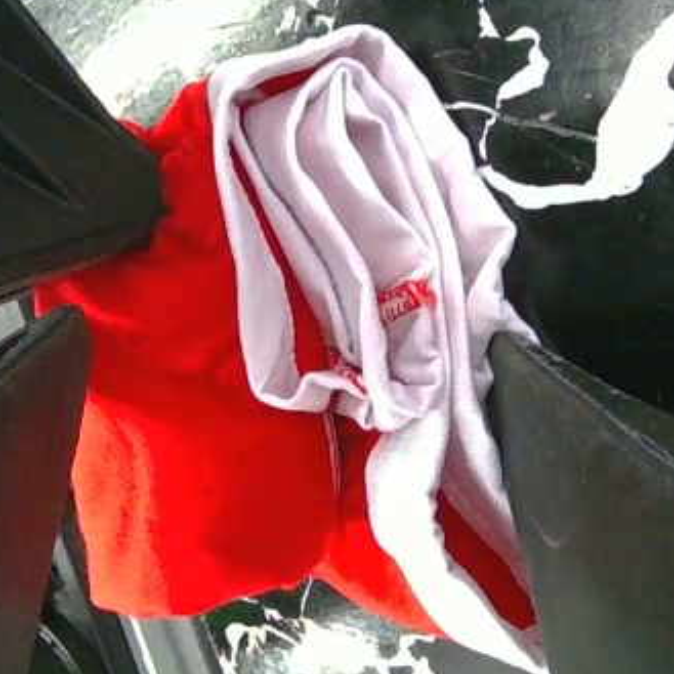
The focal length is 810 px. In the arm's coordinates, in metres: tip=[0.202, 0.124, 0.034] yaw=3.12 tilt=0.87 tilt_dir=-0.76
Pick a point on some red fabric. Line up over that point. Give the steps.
Red fabric: at (214, 502)
Going straight down, the gripper lands at: (279, 350)
Gap right in the picture ≈ -0.003 m
Gap up in the picture ≈ -0.027 m
Picture right, in the arm's axes = (cos(yaw), sin(yaw)) = (cos(3.12), sin(3.12)) = (-1.000, 0.022)
Picture up, in the arm's axes = (-sin(yaw), cos(yaw)) = (-0.022, -1.000)
Move = gap right × picture right + gap up × picture up = -0.003 × (-1.000, 0.022) + (-0.027) × (-0.022, -1.000) = (0.004, 0.027) m
New position = tip + move = (0.202, 0.124) + (0.004, 0.027) = (0.206, 0.151) m
Distance to move = √(0.004² + 0.027²) = 0.027 m
Already lined up (within 0.02 m)? 0.027 ≥ 0.02, so no
